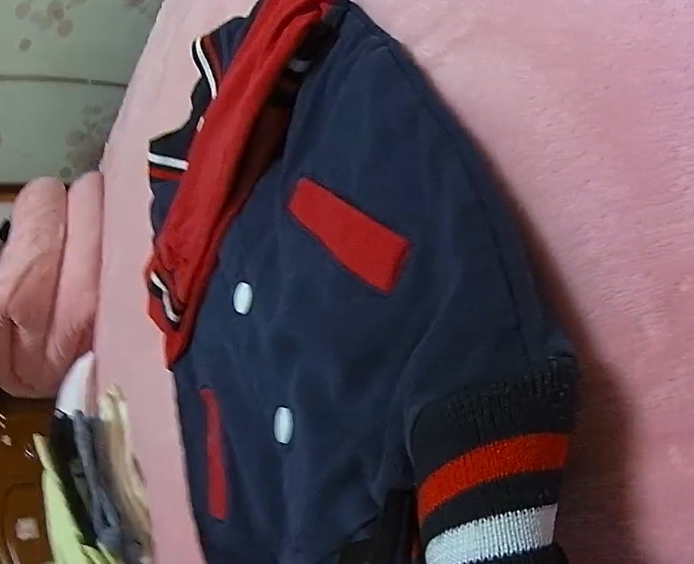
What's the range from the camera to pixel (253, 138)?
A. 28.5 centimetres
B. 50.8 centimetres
A. 28.5 centimetres
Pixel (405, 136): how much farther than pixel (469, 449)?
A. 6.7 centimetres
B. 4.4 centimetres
A. 6.7 centimetres
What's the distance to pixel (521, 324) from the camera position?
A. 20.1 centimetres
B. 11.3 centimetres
B. 11.3 centimetres
